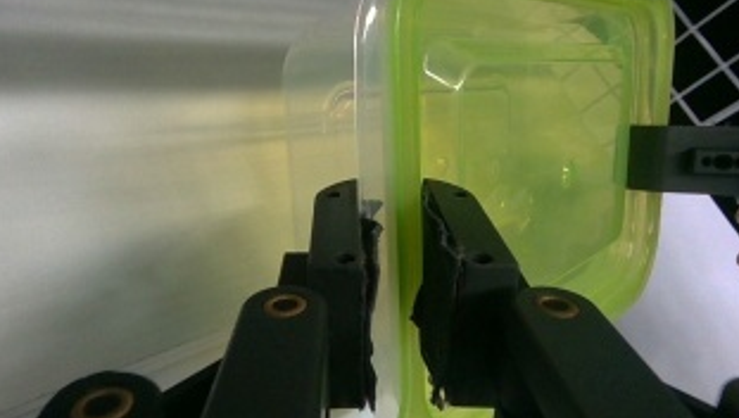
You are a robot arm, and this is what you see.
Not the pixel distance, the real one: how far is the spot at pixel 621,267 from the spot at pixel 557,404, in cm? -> 16.9 cm
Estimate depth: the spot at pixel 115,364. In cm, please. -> 11.0 cm
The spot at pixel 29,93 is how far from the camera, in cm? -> 12.7 cm
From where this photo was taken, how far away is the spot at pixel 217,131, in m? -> 0.157 m
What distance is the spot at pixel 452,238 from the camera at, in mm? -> 85 mm
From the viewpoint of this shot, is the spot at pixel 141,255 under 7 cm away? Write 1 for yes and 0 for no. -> 0
